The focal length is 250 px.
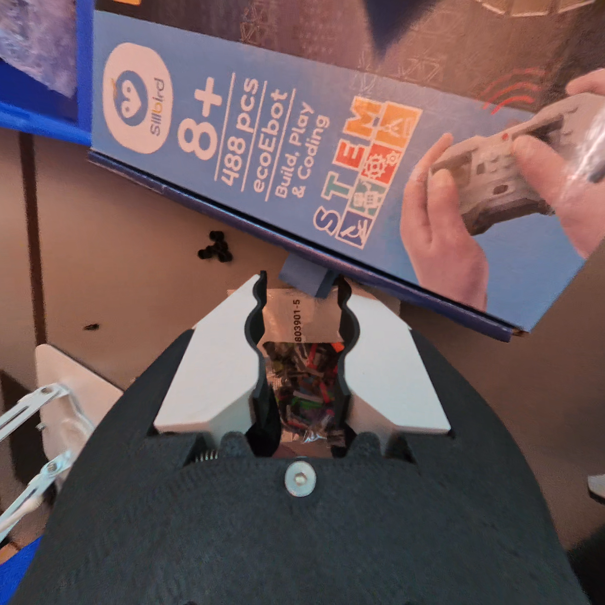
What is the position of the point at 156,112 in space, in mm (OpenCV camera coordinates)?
(-68, -88, 118)

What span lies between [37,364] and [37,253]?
0.151 meters

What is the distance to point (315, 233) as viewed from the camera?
107mm

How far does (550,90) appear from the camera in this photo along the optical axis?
0.237ft

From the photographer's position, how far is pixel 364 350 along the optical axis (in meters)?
0.084

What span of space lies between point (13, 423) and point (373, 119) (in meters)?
0.399

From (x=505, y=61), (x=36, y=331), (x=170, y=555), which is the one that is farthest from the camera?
(x=36, y=331)

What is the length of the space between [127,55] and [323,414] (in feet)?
0.758

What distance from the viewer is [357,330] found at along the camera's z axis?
93 mm

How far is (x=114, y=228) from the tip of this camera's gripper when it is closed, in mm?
187

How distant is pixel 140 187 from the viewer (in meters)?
0.204

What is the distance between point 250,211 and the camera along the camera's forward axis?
0.115 meters

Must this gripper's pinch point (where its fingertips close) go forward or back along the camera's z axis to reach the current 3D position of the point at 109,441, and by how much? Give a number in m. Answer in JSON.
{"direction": "back", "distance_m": 0.093}

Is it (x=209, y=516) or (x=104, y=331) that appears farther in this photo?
(x=104, y=331)

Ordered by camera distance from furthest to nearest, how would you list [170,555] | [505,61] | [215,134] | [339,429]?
[339,429], [215,134], [505,61], [170,555]

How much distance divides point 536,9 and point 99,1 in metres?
0.171

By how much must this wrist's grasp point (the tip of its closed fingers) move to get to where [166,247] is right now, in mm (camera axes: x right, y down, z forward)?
(-113, -30, 58)

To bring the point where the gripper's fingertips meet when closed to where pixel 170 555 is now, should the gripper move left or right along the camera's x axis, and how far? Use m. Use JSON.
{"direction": "left", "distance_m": 0.021}

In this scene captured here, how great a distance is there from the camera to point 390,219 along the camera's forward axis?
96 millimetres

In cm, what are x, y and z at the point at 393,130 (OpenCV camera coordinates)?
(3.1, -6.0, 8.8)

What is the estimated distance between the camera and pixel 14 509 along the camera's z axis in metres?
0.301

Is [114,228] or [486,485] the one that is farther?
[114,228]

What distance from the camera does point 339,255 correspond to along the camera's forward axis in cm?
10.9

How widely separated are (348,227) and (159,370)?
8.4 cm

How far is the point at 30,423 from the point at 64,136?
0.465 m

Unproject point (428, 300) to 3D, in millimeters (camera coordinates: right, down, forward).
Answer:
(49, -1, 99)

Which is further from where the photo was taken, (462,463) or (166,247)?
(166,247)
